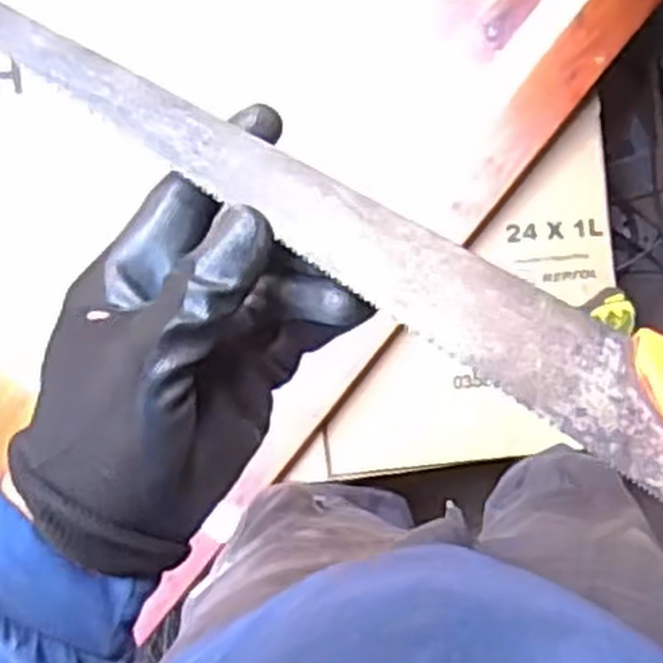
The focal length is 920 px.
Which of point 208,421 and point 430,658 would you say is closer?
point 430,658

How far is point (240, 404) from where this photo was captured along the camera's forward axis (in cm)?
39.1

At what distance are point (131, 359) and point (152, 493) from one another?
52mm

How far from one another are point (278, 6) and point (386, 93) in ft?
0.52

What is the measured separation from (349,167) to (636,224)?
1.630ft

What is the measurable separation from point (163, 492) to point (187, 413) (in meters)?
0.03

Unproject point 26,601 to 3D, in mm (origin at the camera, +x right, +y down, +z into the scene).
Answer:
(-105, 96, 347)

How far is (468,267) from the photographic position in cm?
35.5

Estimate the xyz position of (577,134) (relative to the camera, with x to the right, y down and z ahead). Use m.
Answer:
(0.303, -0.241, 1.109)

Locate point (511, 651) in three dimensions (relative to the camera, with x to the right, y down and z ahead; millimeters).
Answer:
(68, 121, 336)

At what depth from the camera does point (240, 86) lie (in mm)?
1107

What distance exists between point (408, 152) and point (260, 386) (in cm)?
75.6

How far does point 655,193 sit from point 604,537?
76.7 centimetres

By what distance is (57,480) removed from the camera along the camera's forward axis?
34.6 cm

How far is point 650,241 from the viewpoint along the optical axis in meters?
1.34

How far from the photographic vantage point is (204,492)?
1.253 feet

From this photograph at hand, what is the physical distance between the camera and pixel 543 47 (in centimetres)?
108.5

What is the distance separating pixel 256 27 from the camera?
112.6 cm

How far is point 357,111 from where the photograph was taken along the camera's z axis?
43.95 inches
